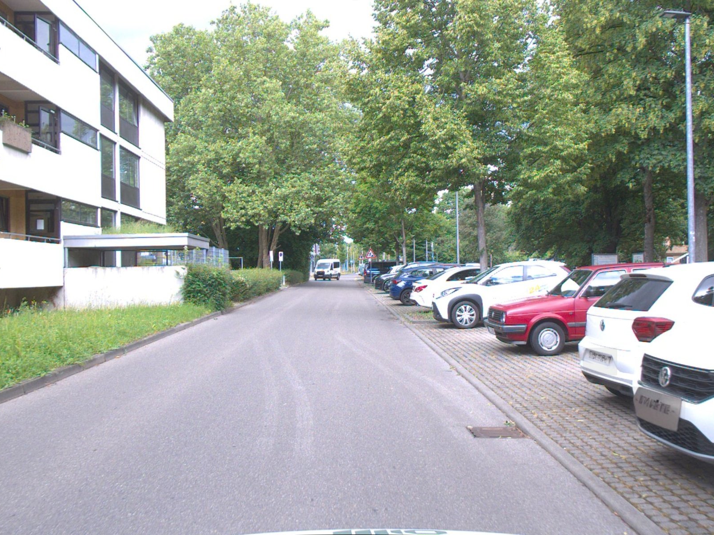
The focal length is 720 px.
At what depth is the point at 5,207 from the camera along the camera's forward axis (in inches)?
891

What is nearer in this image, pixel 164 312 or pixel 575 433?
pixel 575 433

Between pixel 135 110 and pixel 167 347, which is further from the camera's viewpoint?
pixel 135 110

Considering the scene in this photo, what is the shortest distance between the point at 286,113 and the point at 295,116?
1454mm

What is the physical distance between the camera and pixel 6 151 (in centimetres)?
1913

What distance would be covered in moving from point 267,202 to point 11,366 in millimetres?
44013

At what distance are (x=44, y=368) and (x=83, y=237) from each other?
52.9 ft

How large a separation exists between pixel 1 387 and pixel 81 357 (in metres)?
2.69

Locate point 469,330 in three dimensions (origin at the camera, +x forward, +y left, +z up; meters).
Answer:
(16.87, -2.63, -1.41)

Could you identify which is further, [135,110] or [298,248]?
[298,248]

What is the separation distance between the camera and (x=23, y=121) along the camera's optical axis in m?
23.0

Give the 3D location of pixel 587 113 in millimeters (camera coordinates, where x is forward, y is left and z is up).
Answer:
(23597, -7556, 4800)

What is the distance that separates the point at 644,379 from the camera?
5505 millimetres

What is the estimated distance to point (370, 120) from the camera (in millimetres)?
20545

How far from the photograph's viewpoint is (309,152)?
58.2 meters

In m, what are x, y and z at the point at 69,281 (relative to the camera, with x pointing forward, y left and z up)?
(23.02, 9.20, -0.41)

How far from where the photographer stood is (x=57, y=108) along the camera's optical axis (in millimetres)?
22623

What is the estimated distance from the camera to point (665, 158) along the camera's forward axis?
76.2 feet

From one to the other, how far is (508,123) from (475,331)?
19.8 feet

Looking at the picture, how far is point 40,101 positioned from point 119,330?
12203 mm

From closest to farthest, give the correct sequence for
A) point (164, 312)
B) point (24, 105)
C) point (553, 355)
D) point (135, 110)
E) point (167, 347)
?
point (553, 355), point (167, 347), point (164, 312), point (24, 105), point (135, 110)

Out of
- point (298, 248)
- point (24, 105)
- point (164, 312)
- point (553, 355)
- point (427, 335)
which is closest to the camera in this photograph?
point (553, 355)

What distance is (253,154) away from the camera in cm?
5286
